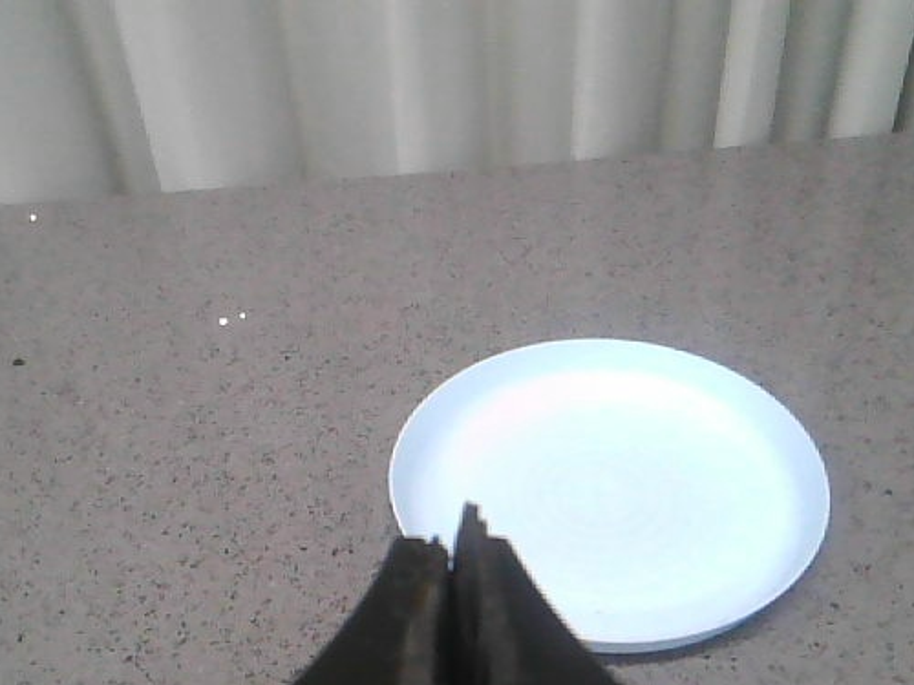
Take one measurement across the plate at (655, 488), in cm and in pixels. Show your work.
Real size ≈ 18.5 cm
Opposite edges: (450, 378), (789, 587)
Size in pixels = √((789 − 450)² + (587 − 378)²) = 398 px
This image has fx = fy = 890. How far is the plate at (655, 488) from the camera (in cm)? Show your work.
Distance = focal length × real size ÷ size in pixels = 890 × 18.5 ÷ 398 = 41.4 cm
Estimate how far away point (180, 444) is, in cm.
45.3
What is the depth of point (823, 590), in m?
0.356
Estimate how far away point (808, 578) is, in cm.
36.1
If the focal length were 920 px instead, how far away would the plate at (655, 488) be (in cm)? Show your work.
Distance = focal length × real size ÷ size in pixels = 920 × 18.5 ÷ 398 = 42.8 cm
